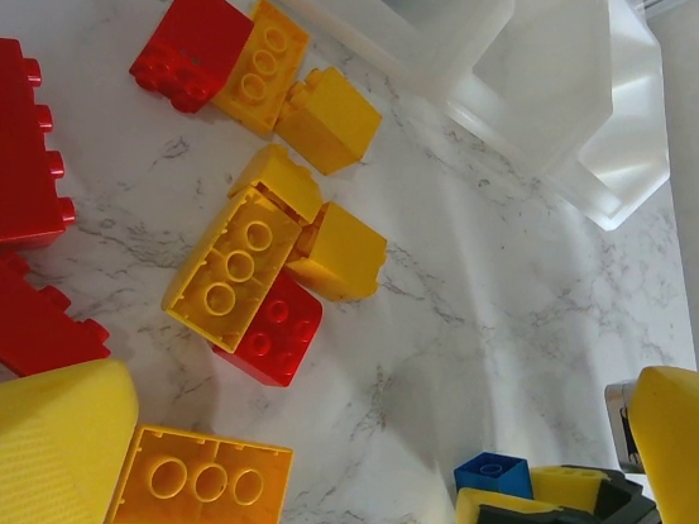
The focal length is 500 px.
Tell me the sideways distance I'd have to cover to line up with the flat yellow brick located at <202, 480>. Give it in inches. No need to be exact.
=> 3 in to the left
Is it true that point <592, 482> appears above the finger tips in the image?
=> no
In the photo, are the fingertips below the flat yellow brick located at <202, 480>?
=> no
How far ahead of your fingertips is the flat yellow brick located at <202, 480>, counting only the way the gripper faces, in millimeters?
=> 44 mm
